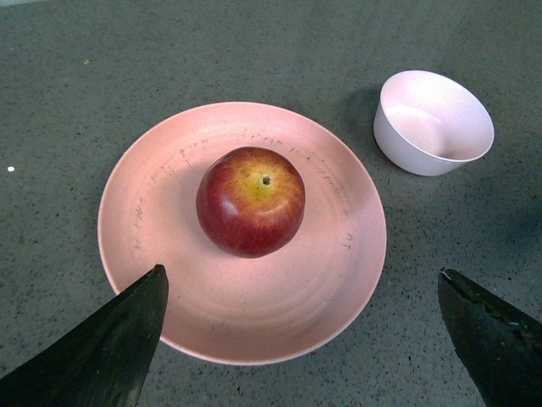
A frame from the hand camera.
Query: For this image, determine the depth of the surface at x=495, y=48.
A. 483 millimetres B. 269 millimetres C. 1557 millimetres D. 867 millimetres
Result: A
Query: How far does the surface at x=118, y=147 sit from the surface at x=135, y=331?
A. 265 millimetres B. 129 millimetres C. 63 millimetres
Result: A
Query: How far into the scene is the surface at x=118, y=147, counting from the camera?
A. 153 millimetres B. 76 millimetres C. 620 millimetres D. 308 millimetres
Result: D
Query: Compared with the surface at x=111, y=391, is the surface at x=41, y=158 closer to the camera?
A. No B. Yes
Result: A
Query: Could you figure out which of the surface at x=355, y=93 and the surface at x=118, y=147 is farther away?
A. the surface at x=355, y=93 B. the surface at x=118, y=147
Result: A
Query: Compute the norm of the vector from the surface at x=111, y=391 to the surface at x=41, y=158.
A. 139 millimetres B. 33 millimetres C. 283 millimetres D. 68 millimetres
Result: C
